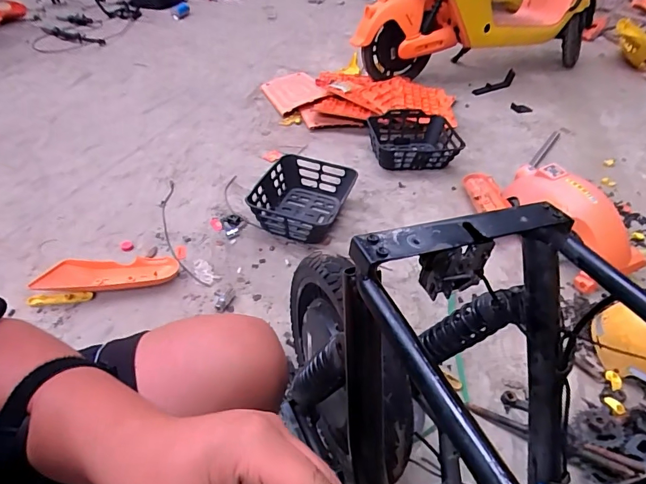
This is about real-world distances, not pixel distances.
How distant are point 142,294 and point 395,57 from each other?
6.194 feet

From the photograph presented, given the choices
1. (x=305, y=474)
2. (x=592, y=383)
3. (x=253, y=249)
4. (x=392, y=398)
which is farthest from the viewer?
(x=253, y=249)

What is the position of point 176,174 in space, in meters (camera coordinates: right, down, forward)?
(-0.555, -0.257, 1.572)

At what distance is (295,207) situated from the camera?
1.462 meters

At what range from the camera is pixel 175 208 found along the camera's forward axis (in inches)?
55.28

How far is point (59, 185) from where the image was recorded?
1.456 m

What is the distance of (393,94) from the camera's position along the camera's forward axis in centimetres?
203.8

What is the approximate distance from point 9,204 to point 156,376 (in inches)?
51.67

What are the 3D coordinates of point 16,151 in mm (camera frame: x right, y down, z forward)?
(-1213, -359, 1620)

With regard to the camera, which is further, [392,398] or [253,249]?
[253,249]

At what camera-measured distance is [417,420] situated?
0.919 metres

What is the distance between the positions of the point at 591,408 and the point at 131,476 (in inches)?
42.88

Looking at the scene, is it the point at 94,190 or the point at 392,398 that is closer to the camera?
the point at 392,398

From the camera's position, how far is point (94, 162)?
154.6cm

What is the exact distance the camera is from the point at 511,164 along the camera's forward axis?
1848 millimetres

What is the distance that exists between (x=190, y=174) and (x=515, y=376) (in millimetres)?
1256

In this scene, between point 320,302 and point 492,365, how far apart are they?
1.816 feet

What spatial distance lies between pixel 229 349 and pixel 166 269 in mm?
870

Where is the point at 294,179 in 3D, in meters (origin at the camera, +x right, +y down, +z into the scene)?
(-0.104, -0.226, 1.515)

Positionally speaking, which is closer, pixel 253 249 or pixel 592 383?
pixel 592 383

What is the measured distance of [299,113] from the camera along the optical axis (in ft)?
6.477

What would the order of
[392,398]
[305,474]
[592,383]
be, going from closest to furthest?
[305,474]
[392,398]
[592,383]

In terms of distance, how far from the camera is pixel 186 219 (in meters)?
1.376
